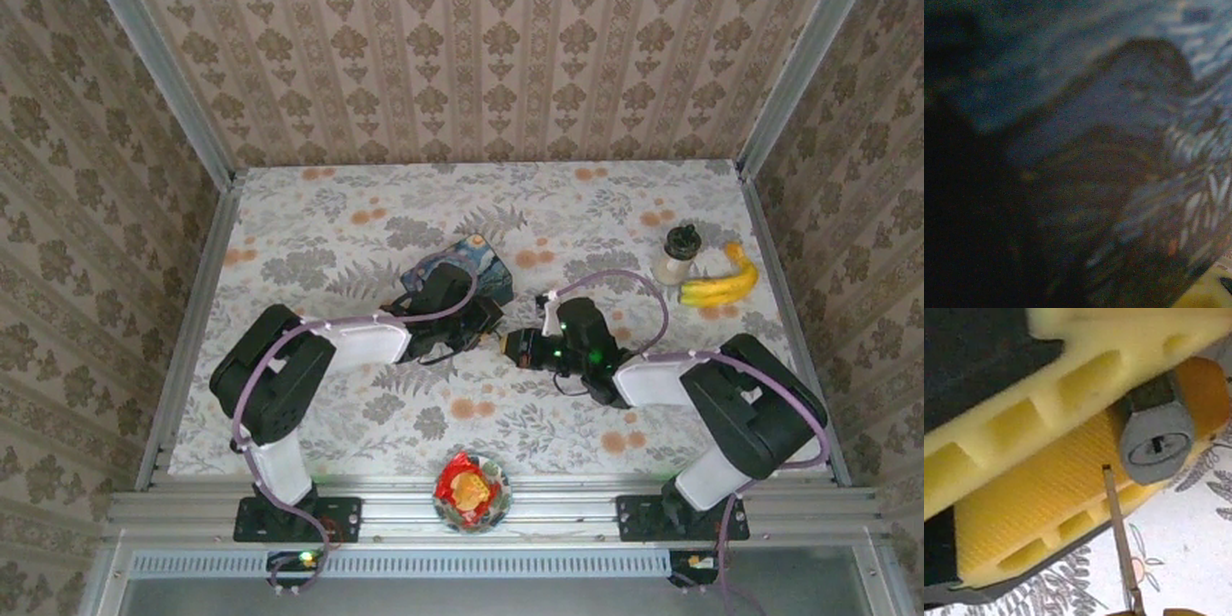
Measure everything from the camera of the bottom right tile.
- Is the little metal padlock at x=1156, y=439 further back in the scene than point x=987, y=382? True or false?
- true
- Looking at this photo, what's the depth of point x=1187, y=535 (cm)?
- about 16.6 cm
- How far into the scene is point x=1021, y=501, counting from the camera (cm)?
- about 11.5 cm
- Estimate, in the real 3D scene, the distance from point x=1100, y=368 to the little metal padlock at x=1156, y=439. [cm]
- about 2.3 cm
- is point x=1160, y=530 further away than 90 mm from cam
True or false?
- true
